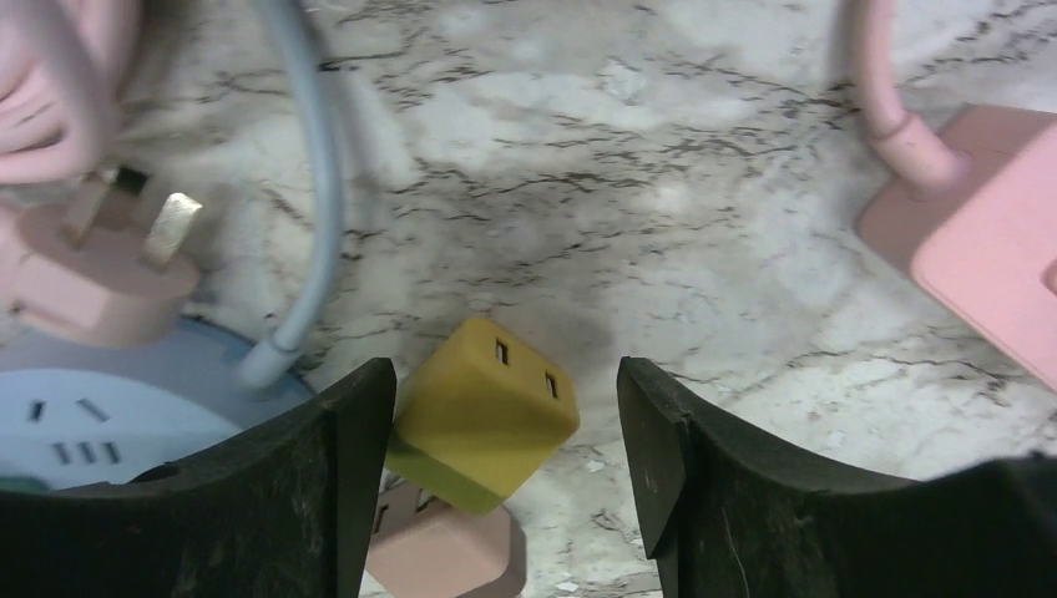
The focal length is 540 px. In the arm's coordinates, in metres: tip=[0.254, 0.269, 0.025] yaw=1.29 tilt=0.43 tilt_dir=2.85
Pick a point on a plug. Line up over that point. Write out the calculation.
Plug: pixel (490, 416)
Going straight down, the gripper lands at: (507, 369)
Offset right in the picture ≈ -0.005 m
Offset up in the picture ≈ -0.006 m
Picture right, in the arm's axes = (cos(yaw), sin(yaw)) = (cos(1.29), sin(1.29)) = (0.277, 0.961)
Picture up, in the arm's axes = (-sin(yaw), cos(yaw)) = (-0.961, 0.277)
Move = offset right × picture right + offset up × picture up = -0.005 × (0.277, 0.961) + (-0.006) × (-0.961, 0.277) = (0.004, -0.006) m
Goal = tip + move = (0.254, 0.269) + (0.004, -0.006) = (0.258, 0.263) m
Distance to move = √(0.004² + (-0.006)²) = 0.007 m
Lined up before the move (within 0.02 m)? 0.007 < 0.02, so yes
